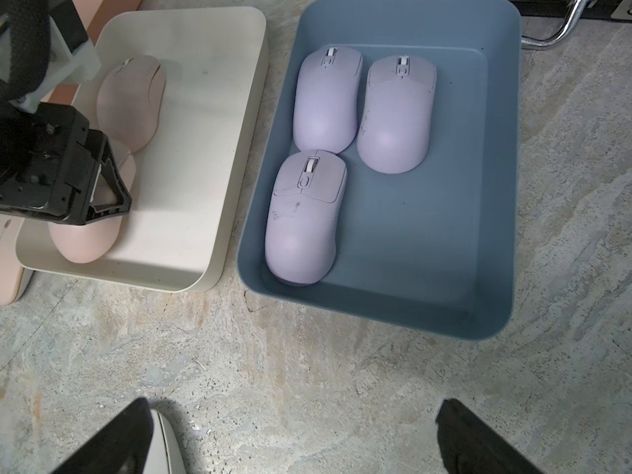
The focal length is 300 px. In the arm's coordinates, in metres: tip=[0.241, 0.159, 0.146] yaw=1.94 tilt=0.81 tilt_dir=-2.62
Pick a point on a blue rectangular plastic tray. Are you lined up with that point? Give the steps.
Blue rectangular plastic tray: at (493, 261)
Spot straight below the gripper: (320, 385)
Offset right in the image ≈ 0.128 m
Offset up in the image ≈ 0.080 m
Image right, in the arm's axes = (cos(yaw), sin(yaw)) = (cos(1.94), sin(1.94)) = (-0.361, 0.933)
Image up, in the arm's axes = (-sin(yaw), cos(yaw)) = (-0.933, -0.361)
Move = offset right × image right + offset up × image up = 0.128 × (-0.361, 0.933) + 0.080 × (-0.933, -0.361) = (-0.121, 0.091) m
New position = tip + move = (0.241, 0.159) + (-0.121, 0.091) = (0.120, 0.250) m
Distance to move = √((-0.121)² + 0.091²) = 0.151 m
Lined up (within 0.02 m)? 0.151 ≥ 0.02, so no
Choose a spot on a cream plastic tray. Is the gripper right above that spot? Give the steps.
Cream plastic tray: at (190, 168)
Spot straight below the gripper: (320, 385)
Offset right in the image ≈ -0.127 m
Offset up in the image ≈ 0.187 m
Image right, in the arm's axes = (cos(yaw), sin(yaw)) = (cos(1.94), sin(1.94)) = (-0.361, 0.933)
Image up, in the arm's axes = (-sin(yaw), cos(yaw)) = (-0.933, -0.361)
Move = offset right × image right + offset up × image up = -0.127 × (-0.361, 0.933) + 0.187 × (-0.933, -0.361) = (-0.129, -0.186) m
New position = tip + move = (0.241, 0.159) + (-0.129, -0.186) = (0.112, -0.027) m
Distance to move = √((-0.129)² + (-0.186)²) = 0.226 m
Lined up (within 0.02 m)? 0.226 ≥ 0.02, so no
